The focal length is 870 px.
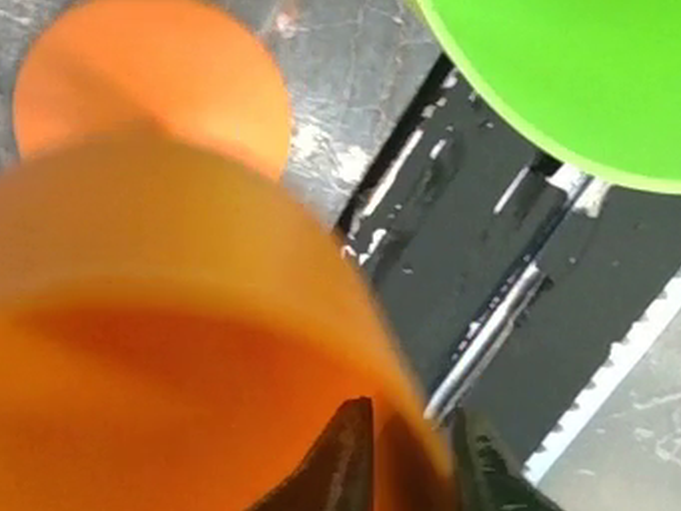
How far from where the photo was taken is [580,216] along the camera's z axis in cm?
28.6

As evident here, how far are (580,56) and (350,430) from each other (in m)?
0.06

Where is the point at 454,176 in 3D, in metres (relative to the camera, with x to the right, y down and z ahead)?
(0.036, -0.025, 0.274)

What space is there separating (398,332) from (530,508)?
20.0 centimetres

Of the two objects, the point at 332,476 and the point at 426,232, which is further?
the point at 426,232

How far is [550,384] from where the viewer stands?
31.7cm

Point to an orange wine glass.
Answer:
(88, 336)

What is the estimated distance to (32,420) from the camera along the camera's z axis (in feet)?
0.48

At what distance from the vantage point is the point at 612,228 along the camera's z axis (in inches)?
11.44

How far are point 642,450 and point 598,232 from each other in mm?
109

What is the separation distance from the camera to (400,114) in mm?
263

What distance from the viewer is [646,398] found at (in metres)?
0.33

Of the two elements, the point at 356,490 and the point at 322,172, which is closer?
the point at 356,490

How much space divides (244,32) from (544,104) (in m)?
0.16

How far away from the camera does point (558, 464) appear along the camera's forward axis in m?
0.34

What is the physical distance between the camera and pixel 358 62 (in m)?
0.25

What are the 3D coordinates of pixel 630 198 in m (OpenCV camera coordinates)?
(0.098, -0.019, 0.286)

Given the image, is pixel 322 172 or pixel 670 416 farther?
pixel 670 416
